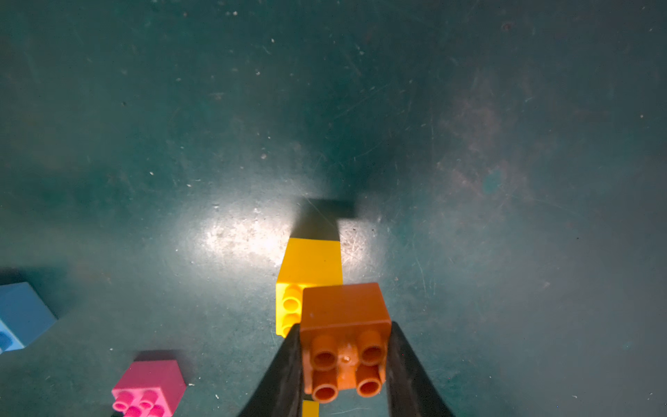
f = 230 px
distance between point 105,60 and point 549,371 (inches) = 15
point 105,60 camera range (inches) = 4
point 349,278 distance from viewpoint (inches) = 6
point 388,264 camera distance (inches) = 6
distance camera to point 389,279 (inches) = 6
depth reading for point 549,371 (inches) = 8
